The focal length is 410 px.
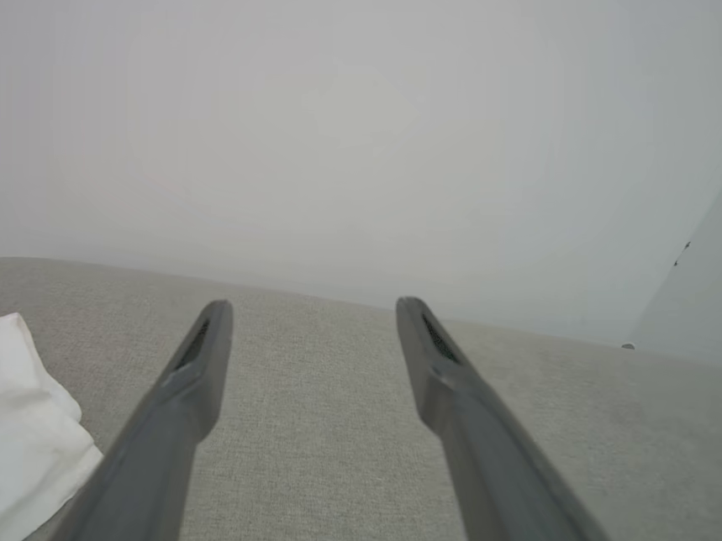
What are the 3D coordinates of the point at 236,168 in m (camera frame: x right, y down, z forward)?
(-0.170, -0.140, 0.549)

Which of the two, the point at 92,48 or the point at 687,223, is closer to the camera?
the point at 92,48

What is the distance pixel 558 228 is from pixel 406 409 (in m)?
0.474

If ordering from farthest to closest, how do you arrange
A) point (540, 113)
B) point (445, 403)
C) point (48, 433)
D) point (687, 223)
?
point (687, 223)
point (540, 113)
point (48, 433)
point (445, 403)

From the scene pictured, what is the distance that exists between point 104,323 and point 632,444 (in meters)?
0.463

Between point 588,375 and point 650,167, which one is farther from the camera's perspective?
point 650,167

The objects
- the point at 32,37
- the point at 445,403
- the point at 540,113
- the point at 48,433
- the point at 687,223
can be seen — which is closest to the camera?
the point at 445,403

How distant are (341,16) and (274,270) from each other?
359 millimetres

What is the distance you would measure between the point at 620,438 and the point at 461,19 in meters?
0.489

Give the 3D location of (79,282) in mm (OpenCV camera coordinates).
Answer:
(-287, 14, 395)

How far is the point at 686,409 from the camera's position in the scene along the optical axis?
45.4 centimetres

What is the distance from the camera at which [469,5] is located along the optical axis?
0.512 metres

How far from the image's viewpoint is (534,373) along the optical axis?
436 mm

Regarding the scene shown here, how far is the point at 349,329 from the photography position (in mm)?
427

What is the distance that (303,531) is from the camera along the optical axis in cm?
23.2

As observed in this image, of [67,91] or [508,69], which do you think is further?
[508,69]

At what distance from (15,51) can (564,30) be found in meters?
0.698

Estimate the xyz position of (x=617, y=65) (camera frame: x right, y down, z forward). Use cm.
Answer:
(35.2, -28.2, 58.1)

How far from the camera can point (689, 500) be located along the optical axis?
1.082 ft

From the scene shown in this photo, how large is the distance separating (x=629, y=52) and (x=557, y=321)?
1.416 ft

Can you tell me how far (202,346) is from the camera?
0.085m

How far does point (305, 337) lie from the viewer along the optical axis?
39.3 cm

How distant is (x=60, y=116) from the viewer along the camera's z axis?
483 mm
